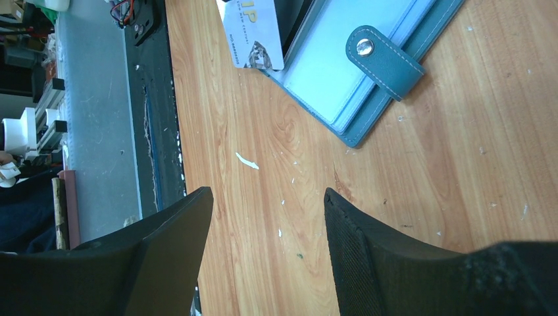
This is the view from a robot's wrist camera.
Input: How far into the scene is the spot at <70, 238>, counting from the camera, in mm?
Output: 605 millimetres
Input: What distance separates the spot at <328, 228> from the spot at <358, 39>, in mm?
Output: 106 millimetres
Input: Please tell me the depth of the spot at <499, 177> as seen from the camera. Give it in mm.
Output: 139 millimetres
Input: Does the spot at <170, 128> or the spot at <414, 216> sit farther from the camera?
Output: the spot at <170, 128>
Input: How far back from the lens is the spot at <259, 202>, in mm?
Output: 251 millimetres
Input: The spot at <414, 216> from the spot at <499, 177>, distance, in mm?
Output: 47 millimetres
